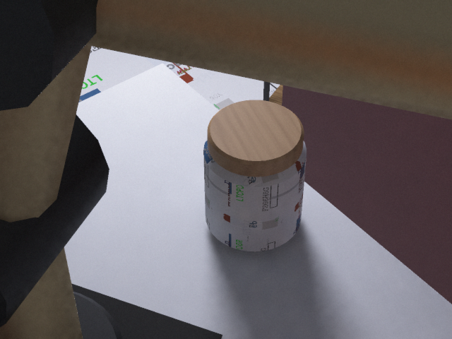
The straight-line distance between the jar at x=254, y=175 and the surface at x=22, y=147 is 25.5 cm.
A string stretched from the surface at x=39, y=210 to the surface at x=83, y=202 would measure 3.9 cm.
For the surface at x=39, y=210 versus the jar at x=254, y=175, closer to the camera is the surface at x=39, y=210.
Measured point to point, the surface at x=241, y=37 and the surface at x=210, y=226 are 36.8 cm apart.
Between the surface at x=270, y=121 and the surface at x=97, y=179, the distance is 19.1 cm.
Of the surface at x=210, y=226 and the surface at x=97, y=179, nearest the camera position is the surface at x=97, y=179.
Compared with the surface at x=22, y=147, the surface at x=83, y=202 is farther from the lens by 8.7 cm.
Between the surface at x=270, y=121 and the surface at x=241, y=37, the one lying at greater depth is the surface at x=270, y=121.
